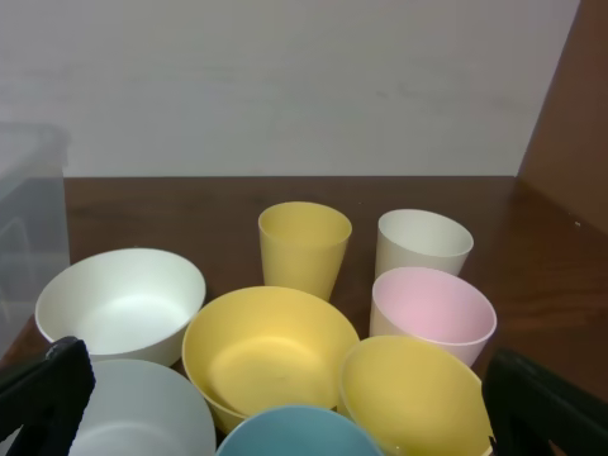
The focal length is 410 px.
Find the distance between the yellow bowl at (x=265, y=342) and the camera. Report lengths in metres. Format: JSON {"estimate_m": 0.33}
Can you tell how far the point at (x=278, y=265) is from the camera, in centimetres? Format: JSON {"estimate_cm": 33}
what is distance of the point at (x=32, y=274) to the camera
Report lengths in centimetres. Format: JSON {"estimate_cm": 32}
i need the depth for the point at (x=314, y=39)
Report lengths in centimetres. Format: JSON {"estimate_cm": 55}
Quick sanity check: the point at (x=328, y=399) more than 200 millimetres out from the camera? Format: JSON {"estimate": true}
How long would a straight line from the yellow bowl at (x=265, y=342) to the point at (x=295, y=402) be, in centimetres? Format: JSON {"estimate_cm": 6}
